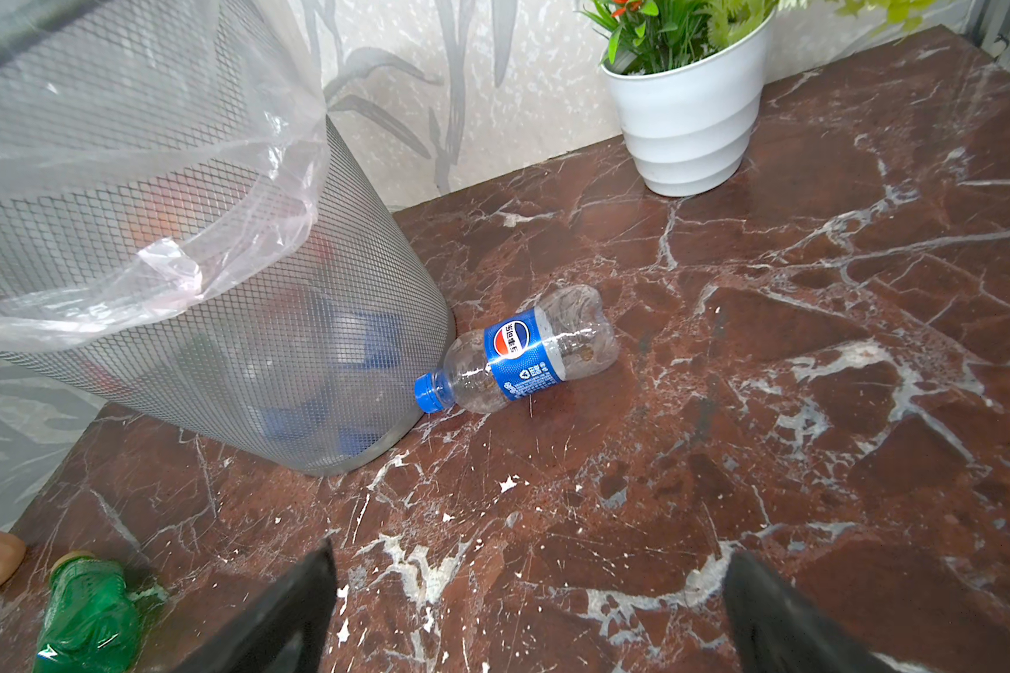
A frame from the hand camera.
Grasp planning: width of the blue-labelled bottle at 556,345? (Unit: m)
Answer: Roughly 0.053 m.
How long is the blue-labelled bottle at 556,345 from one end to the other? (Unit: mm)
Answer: 156 mm.
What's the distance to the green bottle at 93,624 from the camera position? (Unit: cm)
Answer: The camera is 30.9 cm from the green bottle at 93,624.
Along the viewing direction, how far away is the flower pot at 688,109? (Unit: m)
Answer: Roughly 0.296 m from the viewpoint.
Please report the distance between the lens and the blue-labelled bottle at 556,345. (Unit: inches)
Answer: About 10.5 in.
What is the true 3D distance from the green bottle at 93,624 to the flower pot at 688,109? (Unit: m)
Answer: About 0.595 m, straight-line.
